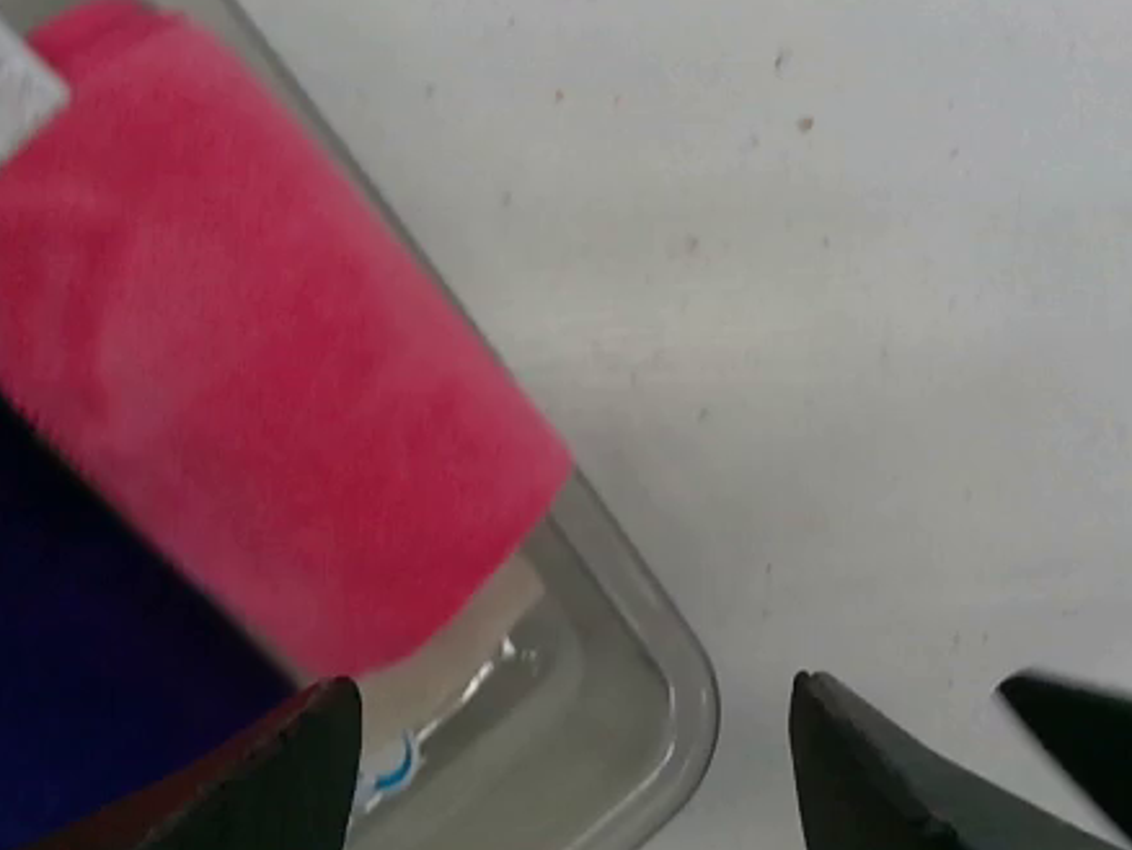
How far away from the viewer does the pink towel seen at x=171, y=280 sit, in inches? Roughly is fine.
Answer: 9 inches.
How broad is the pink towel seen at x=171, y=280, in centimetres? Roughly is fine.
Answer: Best guess: 10 centimetres.
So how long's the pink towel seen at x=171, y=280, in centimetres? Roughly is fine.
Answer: It's about 14 centimetres long.
